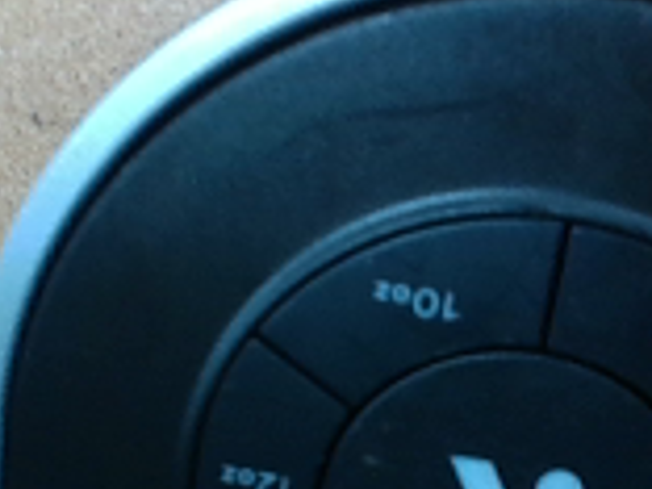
Measured from the camera, the surface at [257, 378] is 13.0cm away.
The estimated distance from the surface at [257, 378] to the surface at [378, 428] is 1.3cm.
The surface at [478, 315] appears at a camera distance of 12.5cm.
Seen from the camera, the surface at [553, 449] lies at a depth of 12.8cm.
